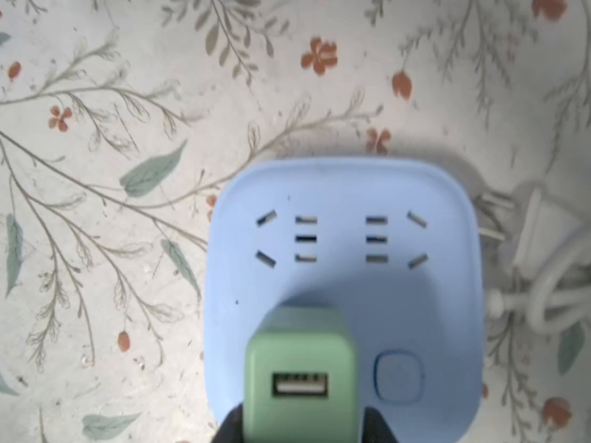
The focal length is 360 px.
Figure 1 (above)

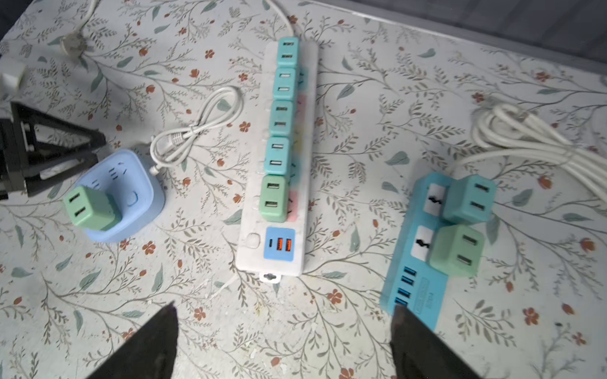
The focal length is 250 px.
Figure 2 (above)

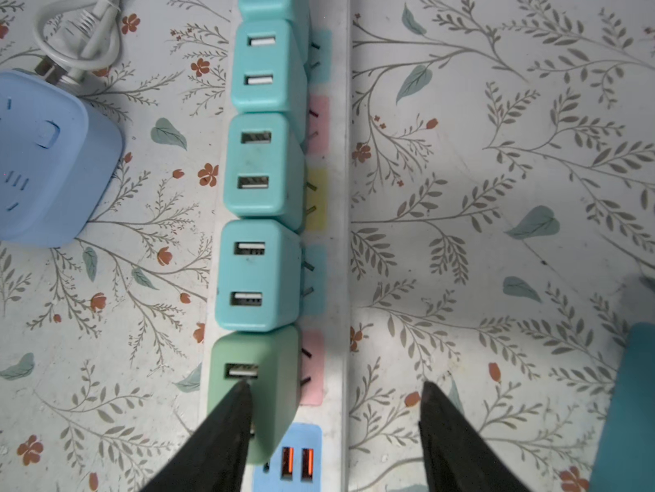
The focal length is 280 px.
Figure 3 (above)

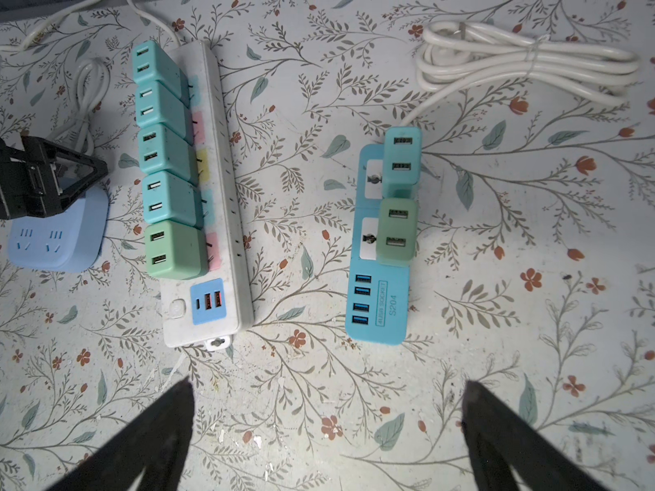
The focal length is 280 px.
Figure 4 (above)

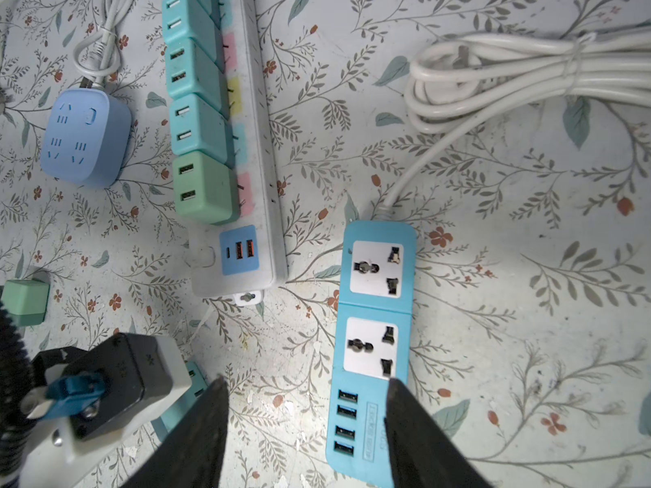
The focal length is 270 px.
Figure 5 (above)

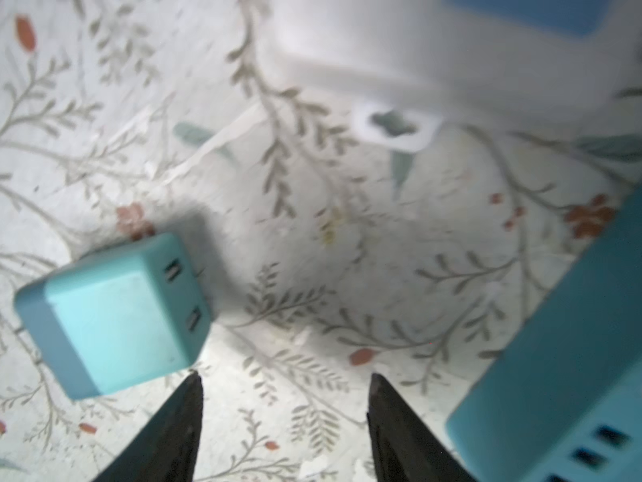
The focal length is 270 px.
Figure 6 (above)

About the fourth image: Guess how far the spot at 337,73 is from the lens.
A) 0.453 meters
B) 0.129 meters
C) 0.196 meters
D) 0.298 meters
D)
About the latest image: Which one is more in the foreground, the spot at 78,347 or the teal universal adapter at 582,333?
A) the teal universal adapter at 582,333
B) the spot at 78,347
B)
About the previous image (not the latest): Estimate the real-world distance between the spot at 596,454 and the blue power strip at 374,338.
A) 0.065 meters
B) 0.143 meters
B)
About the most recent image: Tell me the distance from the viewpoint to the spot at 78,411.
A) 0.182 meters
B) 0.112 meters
B)
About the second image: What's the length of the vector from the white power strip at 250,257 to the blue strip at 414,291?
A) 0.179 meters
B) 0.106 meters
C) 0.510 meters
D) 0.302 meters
A)
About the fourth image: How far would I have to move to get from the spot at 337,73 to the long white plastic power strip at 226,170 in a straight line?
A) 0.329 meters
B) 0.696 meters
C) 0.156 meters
C)
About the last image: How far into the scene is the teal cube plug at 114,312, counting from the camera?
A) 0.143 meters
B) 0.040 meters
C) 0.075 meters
C)
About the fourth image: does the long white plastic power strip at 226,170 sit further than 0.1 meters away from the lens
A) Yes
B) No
A)
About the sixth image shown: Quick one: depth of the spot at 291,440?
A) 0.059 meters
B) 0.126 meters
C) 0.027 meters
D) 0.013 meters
B)
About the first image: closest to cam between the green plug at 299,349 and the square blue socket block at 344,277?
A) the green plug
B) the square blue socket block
A)
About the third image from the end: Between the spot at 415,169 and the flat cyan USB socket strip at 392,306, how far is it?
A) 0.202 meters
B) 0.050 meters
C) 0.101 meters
C)
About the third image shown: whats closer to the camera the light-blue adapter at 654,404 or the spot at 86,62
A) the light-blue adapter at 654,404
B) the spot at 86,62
A)
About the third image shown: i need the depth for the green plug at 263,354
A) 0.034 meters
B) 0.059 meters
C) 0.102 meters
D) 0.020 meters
C)
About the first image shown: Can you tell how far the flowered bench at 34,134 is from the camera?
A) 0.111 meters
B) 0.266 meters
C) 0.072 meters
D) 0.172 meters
D)
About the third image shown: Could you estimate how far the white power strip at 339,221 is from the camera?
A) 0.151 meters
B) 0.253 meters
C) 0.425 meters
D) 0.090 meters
A)
